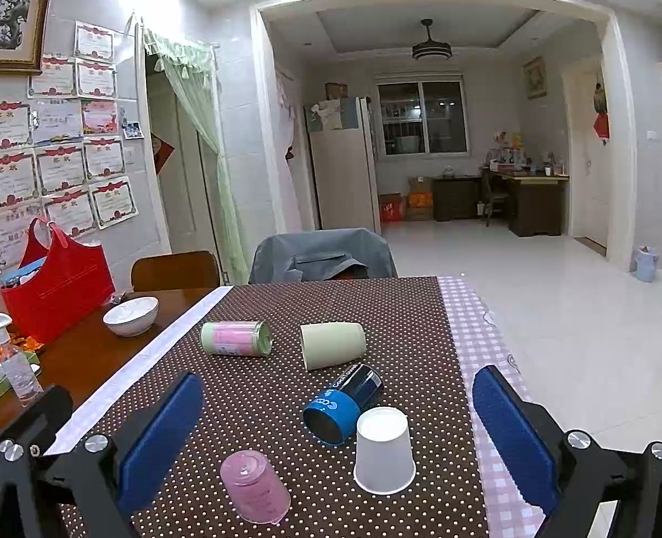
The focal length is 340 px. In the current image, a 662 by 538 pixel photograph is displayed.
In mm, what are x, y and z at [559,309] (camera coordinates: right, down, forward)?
(1547, 271, 1918)

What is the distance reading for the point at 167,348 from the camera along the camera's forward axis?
0.683 meters

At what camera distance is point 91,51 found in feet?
3.367

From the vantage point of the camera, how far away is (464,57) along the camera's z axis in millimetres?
4104

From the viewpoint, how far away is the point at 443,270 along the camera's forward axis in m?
2.869

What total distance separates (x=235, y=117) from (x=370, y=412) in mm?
2533

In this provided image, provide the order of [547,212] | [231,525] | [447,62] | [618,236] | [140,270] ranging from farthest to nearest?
[447,62], [547,212], [618,236], [140,270], [231,525]

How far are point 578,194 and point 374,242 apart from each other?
3.452 meters

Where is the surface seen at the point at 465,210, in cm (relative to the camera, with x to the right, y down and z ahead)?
(192.1, -84.7, 456.4)

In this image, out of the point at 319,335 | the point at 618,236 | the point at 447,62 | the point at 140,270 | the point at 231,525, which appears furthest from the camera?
the point at 447,62

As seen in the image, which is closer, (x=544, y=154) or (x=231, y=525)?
(x=231, y=525)

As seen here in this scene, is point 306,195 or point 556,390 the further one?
point 306,195

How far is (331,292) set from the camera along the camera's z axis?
88.1 centimetres

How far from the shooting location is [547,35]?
2687 mm

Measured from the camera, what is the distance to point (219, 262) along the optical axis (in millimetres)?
2676

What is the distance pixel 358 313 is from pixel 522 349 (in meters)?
1.354

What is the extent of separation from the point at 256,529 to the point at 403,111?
5.238m

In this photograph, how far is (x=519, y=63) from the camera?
3717mm

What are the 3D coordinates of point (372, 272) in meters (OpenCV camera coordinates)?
(0.140, 0.012, 1.148)

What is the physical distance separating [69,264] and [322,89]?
14.328 feet

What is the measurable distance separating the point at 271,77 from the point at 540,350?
2699 millimetres

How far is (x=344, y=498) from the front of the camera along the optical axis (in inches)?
12.38

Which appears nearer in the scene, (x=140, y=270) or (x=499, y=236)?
(x=140, y=270)
